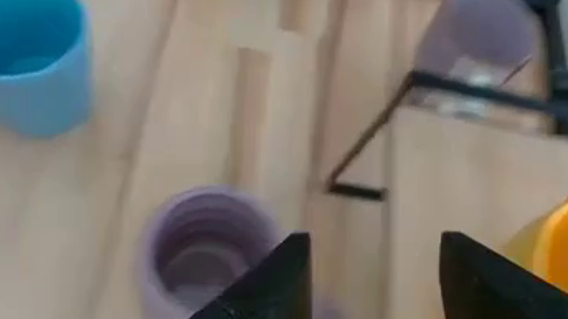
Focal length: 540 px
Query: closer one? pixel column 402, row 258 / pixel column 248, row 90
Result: Pixel column 402, row 258, by the look of it.
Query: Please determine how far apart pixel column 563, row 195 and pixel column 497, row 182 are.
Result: Close to 4.7 centimeters.
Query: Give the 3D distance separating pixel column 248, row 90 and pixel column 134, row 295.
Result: It's about 19.5 centimeters.
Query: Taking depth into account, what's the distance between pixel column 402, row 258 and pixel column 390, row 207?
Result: Somewhere around 3.0 centimeters.
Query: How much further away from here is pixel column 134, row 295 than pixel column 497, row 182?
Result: 7.4 centimeters, approximately.
